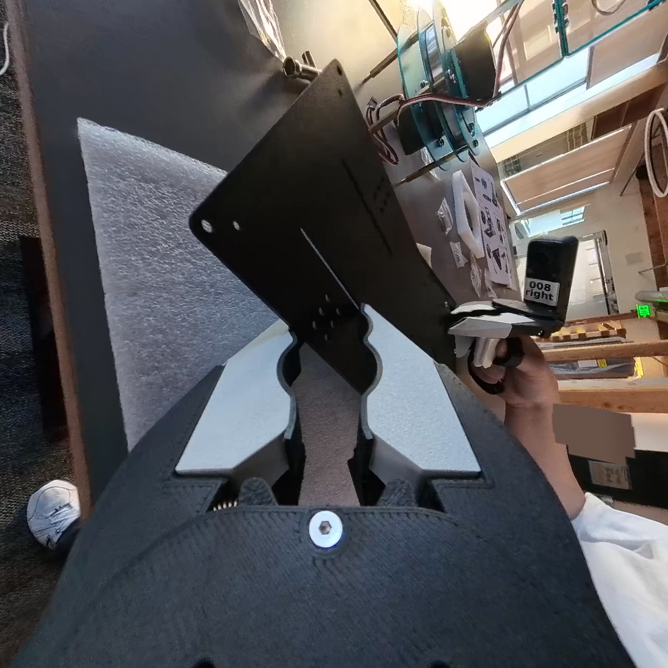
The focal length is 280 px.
### Is distance camera to the spot at pixel 492,339 smaller than 20 centimeters? Return a boolean.
False

### Need the closer of the spot at pixel 46,324 and the spot at pixel 379,307 to the camera.
the spot at pixel 379,307

### Tell me if the spot at pixel 309,158 is farther away than the spot at pixel 77,164. Return a boolean.
True

### Tell me the distance from the camera to the spot at pixel 371,266.
Roughly 16.6 centimeters from the viewpoint.

### Need depth of the spot at pixel 612,518 from the camera.
About 30.5 centimeters from the camera.

### how far the spot at pixel 379,307 from the spot at pixel 612,518
I'd say 37.4 centimeters.

